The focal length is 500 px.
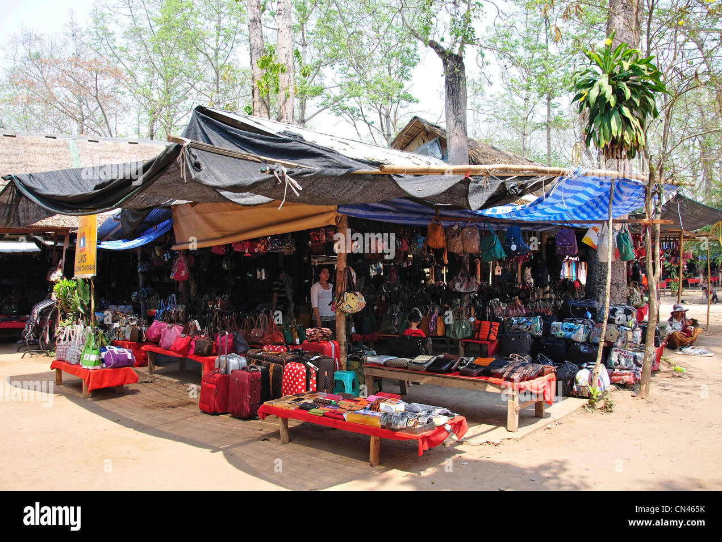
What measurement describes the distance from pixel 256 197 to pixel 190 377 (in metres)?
4.56

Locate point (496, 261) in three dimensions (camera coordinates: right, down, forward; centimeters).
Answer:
(262, -19, 966)

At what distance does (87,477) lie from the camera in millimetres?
4179

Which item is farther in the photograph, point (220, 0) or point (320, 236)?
point (220, 0)

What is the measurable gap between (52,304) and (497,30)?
11.3m

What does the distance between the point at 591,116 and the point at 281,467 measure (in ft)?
16.8

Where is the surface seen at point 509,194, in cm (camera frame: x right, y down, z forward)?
(156, -80, 522)

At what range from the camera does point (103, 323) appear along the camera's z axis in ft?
35.4

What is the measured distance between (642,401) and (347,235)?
445 cm

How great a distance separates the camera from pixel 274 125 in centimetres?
736

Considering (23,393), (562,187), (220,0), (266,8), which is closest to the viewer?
(562,187)

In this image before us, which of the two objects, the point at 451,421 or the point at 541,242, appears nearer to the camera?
the point at 451,421

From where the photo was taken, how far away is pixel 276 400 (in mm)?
5185

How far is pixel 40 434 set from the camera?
17.8 feet

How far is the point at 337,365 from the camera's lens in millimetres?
6248

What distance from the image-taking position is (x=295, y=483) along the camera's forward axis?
4019mm

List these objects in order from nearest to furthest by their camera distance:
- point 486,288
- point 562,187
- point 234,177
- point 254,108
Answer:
point 234,177 → point 562,187 → point 486,288 → point 254,108

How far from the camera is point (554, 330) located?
8136 millimetres

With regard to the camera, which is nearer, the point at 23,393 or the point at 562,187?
the point at 562,187

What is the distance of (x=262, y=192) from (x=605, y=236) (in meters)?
6.04

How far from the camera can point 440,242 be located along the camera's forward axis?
752 centimetres

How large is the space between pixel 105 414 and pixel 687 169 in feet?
34.1

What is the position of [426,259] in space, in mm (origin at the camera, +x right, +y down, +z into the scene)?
(1184, -204, 8977)
